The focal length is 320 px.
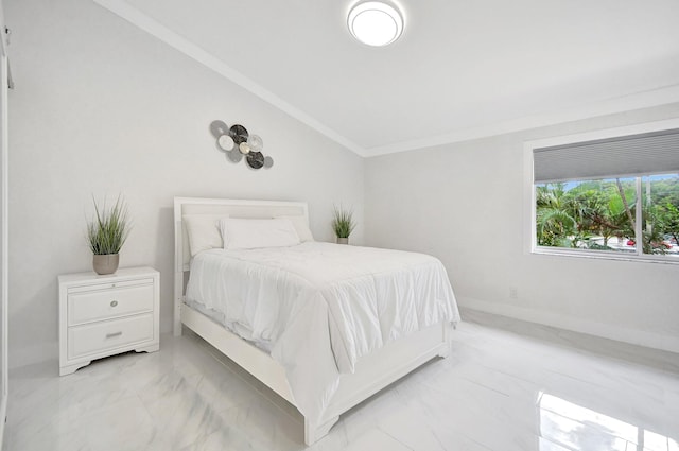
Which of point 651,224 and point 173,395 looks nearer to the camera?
point 173,395

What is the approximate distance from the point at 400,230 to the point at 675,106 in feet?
9.29

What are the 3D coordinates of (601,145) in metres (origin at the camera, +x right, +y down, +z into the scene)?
(2.41, -0.73, 2.94)

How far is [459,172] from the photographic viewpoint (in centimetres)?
380

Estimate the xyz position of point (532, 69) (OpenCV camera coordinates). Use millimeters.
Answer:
(1568, -1270, 2594)

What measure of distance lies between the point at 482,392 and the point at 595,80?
8.50ft

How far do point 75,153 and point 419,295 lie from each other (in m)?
2.87

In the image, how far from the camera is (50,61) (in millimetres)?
2430

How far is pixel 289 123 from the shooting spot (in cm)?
401

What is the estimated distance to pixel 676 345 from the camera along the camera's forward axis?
8.39 feet

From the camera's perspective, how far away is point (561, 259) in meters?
3.10

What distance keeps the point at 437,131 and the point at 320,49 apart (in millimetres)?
1746

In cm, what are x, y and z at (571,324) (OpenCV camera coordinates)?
(221, 94, 304)

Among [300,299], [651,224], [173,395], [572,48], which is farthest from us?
[651,224]

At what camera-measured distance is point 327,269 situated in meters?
1.90

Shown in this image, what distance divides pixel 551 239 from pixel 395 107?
87.4 inches

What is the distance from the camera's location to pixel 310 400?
1.48 metres

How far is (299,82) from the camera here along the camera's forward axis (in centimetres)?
344

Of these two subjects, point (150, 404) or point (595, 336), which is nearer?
point (150, 404)

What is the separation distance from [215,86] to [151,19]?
0.73m

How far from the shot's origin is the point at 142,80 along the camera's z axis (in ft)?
9.40

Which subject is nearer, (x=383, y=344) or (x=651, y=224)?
(x=383, y=344)

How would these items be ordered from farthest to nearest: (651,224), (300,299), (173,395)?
(651,224) > (173,395) > (300,299)
